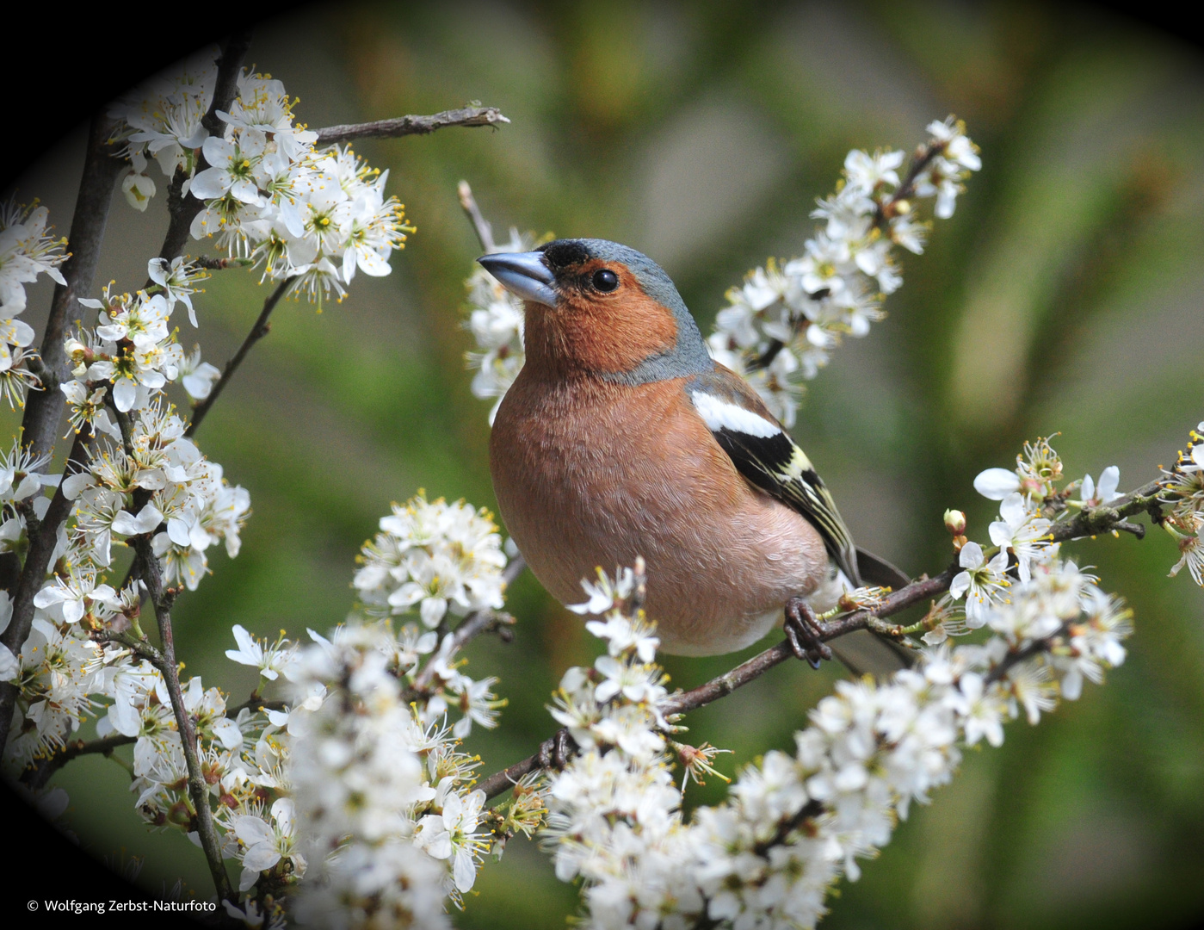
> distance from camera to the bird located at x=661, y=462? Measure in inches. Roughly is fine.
10 in
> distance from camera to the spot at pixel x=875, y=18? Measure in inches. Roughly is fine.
13 in
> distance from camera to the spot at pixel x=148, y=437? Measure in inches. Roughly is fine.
7 in
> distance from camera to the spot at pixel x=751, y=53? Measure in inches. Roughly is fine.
12 in
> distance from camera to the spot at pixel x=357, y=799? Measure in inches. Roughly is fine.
5 in
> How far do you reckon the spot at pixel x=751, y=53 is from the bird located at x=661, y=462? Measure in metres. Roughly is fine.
0.14 m
